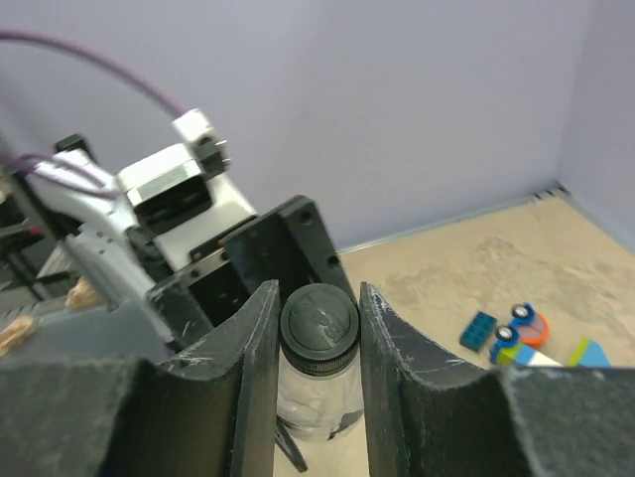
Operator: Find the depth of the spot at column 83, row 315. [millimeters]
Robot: 852 millimeters
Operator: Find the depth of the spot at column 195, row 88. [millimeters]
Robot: 650 millimeters
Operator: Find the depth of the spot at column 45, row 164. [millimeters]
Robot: 431 millimeters
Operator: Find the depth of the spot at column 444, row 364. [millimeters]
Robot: 77 millimeters
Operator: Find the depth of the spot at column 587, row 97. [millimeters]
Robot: 742 millimeters
